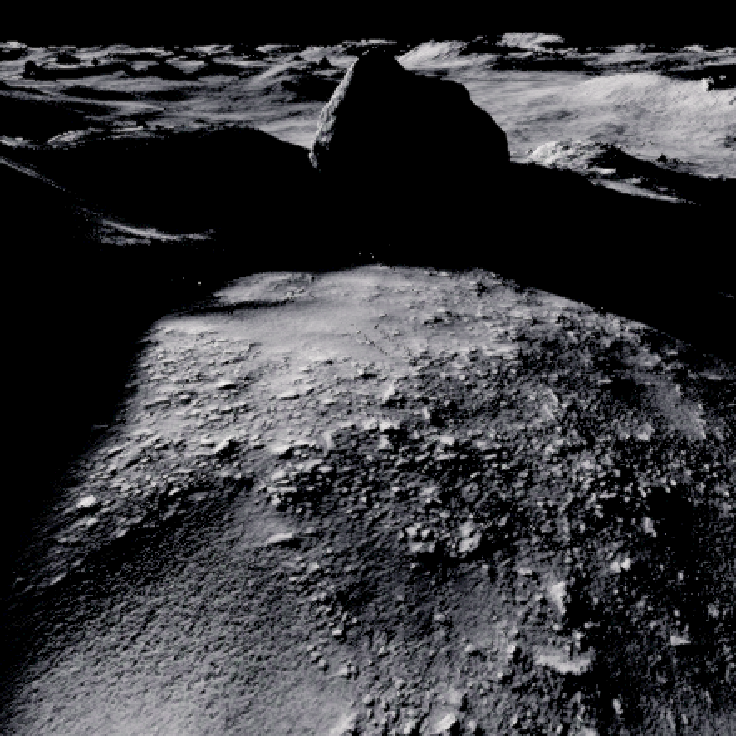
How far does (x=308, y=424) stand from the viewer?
2.55m

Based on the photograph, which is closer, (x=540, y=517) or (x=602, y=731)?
(x=602, y=731)

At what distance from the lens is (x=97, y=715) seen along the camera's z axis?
141 cm

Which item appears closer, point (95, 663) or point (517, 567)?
point (95, 663)

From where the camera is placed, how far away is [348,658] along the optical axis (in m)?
1.62

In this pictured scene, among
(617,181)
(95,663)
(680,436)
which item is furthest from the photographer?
(617,181)

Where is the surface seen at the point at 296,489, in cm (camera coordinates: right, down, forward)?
(-27, 46, 216)

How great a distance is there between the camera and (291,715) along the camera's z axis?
1469 mm

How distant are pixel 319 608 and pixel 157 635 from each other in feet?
1.51

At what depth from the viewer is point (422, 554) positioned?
2.01m

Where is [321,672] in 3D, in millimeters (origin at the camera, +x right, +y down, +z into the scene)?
(-123, 824, 1577)

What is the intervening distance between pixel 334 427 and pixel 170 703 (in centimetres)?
130

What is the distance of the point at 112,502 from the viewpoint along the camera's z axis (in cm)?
202

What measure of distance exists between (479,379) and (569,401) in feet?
1.91

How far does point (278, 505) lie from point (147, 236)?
12.6 ft

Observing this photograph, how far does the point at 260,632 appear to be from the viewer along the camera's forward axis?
164 centimetres

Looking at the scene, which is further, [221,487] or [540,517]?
[540,517]

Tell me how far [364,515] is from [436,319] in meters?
2.44

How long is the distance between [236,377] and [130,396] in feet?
1.72

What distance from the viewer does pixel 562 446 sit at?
2858 millimetres

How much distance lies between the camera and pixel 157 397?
2.70m

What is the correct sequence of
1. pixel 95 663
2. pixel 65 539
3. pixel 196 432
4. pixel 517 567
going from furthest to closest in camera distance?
pixel 196 432
pixel 517 567
pixel 65 539
pixel 95 663

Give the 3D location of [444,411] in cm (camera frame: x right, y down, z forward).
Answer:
(42, 23, 291)
